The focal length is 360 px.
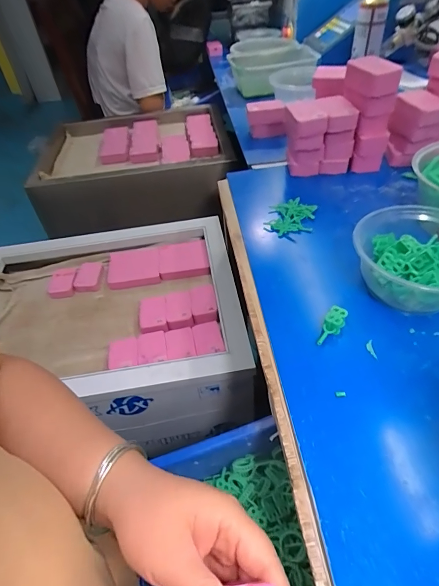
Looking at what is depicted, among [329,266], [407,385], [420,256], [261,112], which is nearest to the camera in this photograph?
[407,385]

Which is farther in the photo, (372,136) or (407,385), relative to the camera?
(372,136)

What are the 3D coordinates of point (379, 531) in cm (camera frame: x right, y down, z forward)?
(11.0, 16.4, 25.0)

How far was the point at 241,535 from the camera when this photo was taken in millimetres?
204

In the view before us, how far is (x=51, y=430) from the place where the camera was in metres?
0.285

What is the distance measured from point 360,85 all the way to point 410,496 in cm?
49.0

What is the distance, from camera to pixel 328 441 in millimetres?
296

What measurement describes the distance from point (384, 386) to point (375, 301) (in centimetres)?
10.8

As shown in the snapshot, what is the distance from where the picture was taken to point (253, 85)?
0.844m

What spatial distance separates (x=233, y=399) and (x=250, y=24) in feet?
3.804

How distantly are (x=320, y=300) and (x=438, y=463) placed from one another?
18.5 centimetres

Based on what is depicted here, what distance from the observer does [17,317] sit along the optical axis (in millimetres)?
691

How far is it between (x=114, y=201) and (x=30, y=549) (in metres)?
0.779

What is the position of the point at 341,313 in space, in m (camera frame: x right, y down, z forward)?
(0.123, 0.021, 0.367)

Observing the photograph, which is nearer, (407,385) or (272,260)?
(407,385)

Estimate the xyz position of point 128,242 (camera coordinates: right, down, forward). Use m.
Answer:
(-0.196, -0.108, 0.780)

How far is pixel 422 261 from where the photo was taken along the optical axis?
37.5 centimetres

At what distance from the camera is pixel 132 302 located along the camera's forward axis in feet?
2.260

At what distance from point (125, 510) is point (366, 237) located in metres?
0.344

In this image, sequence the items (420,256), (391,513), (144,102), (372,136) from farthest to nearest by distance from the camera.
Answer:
(144,102)
(372,136)
(420,256)
(391,513)

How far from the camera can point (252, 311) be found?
0.403m

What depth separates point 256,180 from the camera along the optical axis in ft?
1.980

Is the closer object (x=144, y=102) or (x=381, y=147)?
(x=381, y=147)
